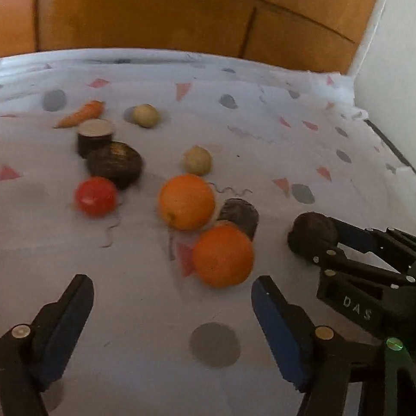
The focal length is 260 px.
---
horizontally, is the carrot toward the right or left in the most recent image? left
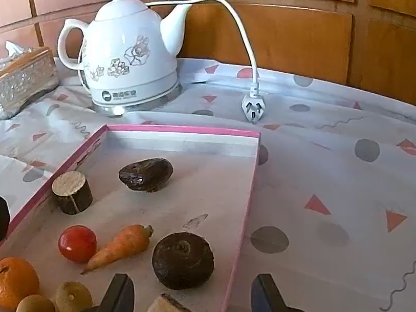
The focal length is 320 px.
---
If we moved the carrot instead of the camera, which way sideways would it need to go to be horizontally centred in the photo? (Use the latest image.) right
